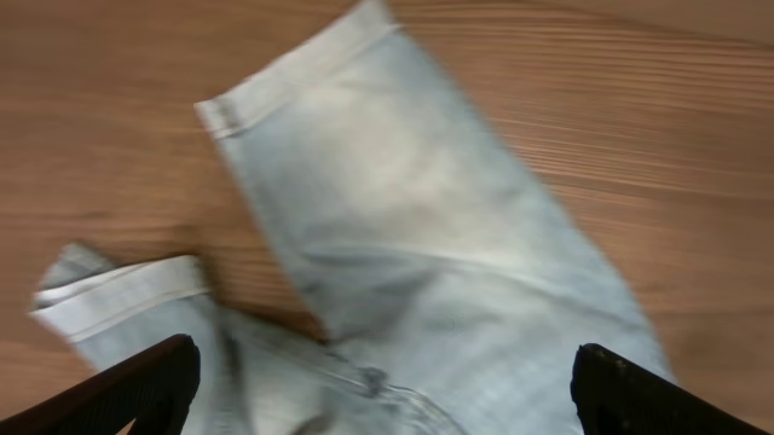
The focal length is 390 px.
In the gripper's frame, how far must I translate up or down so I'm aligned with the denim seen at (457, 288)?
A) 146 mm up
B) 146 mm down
B)
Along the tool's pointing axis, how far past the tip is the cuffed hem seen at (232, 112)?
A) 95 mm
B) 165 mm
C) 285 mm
C)
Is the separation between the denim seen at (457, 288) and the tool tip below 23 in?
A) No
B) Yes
B)
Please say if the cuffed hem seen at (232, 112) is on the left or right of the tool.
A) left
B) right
A)
